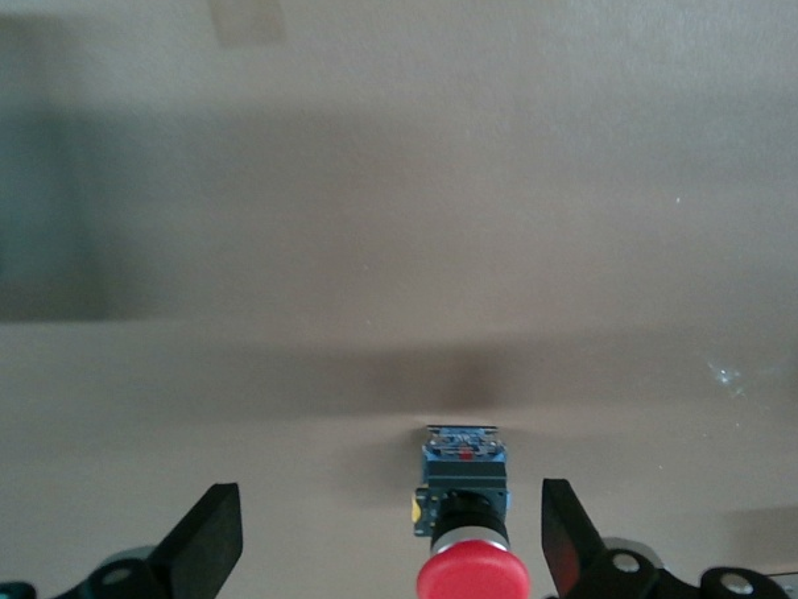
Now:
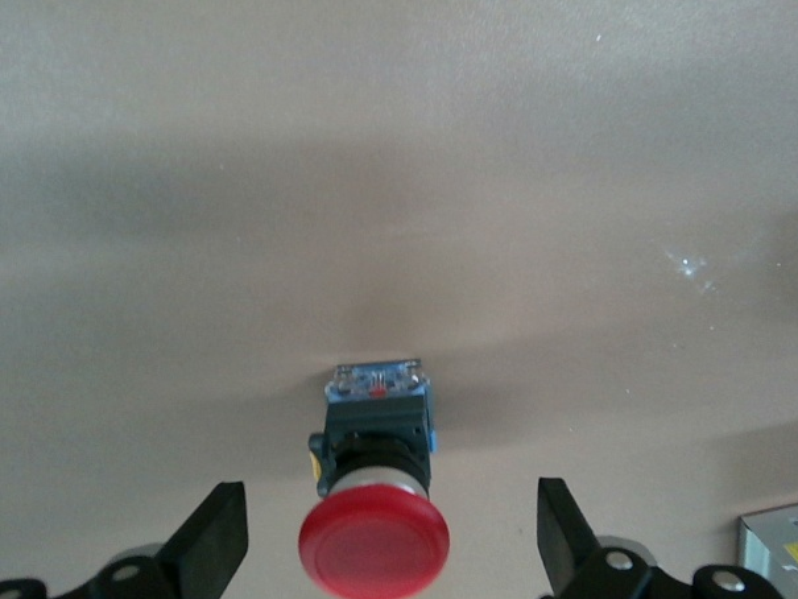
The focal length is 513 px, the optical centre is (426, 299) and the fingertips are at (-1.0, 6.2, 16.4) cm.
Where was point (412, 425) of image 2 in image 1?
[496, 489]
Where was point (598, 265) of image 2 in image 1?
[651, 368]
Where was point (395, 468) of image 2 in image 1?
[489, 528]
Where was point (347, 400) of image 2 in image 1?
[442, 460]
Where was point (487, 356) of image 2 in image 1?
[551, 430]
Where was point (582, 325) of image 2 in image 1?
[631, 412]
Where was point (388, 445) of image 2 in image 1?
[480, 506]
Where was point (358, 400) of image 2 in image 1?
[450, 461]
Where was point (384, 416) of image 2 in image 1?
[474, 478]
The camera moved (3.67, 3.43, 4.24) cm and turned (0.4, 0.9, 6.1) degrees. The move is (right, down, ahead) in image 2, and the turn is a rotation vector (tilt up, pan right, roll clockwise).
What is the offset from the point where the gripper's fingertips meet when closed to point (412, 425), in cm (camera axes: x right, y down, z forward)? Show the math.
Match in image 1: (496, 489)
Lens distortion: small
With the camera's turn undone = (496, 489) rotated by (-0.4, -0.9, -6.1) degrees = (508, 485)
Parallax in x = 508 - 412 = 96 px
Pixels from centre = 508 - 426 = 82 px
Depth = (focal length * move right - pixels from centre * move ahead) / parallax = (513 * 3.67 - 82 * 4.24) / 96 = (1882.71 - 347.68) / 96 = 1535.03 / 96 = 16.0 cm
Right of the camera = (x - centre x) * depth / focal length = (412 - 426) * 16.0 / 513 = -0.4 cm
Down from the camera = (y - centre y) * depth / focal length = (425 - 299) * 16.0 / 513 = 3.9 cm
Offset = (right, down, depth) - fingertips = (-0.4, 3.9, 16.0) - (-1.0, 6.2, 16.4) = (0.6, -2.3, -0.4) cm
Between the fingers? no
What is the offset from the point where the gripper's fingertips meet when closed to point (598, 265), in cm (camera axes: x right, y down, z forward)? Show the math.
Match in image 1: (651, 368)
Lens distortion: small
With the camera's turn undone = (651, 368) rotated by (-0.4, -0.9, -6.1) degrees = (648, 347)
Parallax in y = 347 - 265 = 82 px
Pixels from centre = 347 - 299 = 48 px
Depth = (focal length * move down - pixels from centre * move ahead) / parallax = (513 * 3.43 - 48 * 4.24) / 82 = (1759.59 - 203.52) / 82 = 1556.07 / 82 = 19.0 cm
Right of the camera = (x - centre x) * depth / focal length = (598 - 426) * 19.0 / 513 = 6.4 cm
Down from the camera = (y - centre y) * depth / focal length = (265 - 299) * 19.0 / 513 = -1.3 cm
Offset = (right, down, depth) - fingertips = (6.4, -1.3, 19.0) - (-1.0, 6.2, 16.4) = (7.4, -7.5, 2.6) cm
Between the fingers? no
